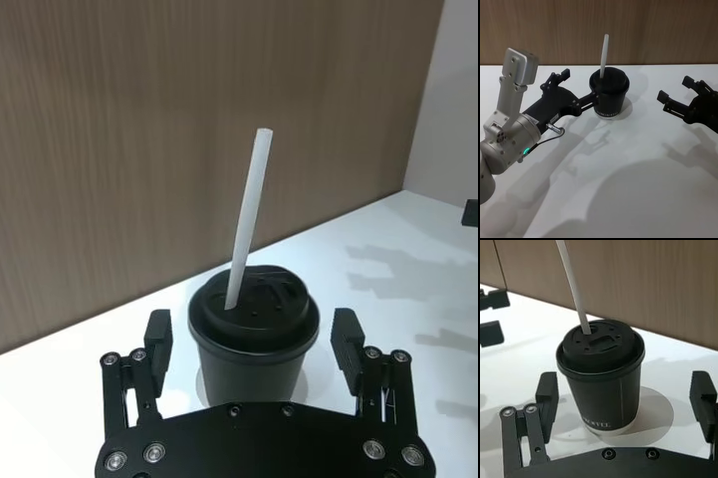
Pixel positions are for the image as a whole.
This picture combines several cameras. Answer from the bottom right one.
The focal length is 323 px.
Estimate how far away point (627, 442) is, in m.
0.34
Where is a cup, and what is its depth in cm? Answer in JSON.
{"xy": [600, 376], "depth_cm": 29.1}
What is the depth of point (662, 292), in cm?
47.9
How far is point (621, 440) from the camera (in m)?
0.34
